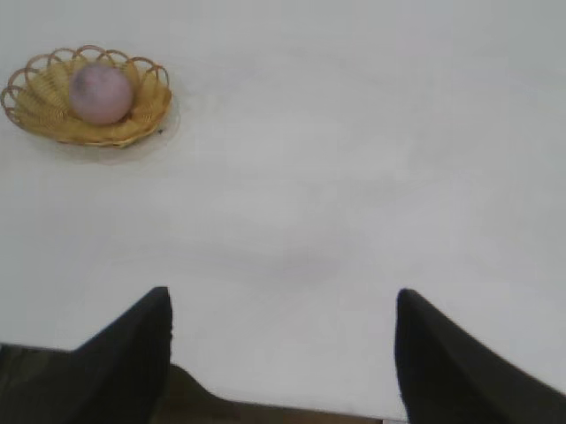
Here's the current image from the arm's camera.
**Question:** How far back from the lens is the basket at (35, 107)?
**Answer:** approx. 19.3 inches

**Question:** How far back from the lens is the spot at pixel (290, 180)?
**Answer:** approx. 17.7 inches

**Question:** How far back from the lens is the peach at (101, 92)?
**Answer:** approx. 18.0 inches

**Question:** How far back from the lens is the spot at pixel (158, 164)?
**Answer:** approx. 18.4 inches

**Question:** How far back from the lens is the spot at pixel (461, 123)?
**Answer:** approx. 19.1 inches

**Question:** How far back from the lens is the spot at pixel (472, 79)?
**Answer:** approx. 20.3 inches

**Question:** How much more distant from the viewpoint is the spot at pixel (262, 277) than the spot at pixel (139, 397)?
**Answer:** approx. 11.8 inches

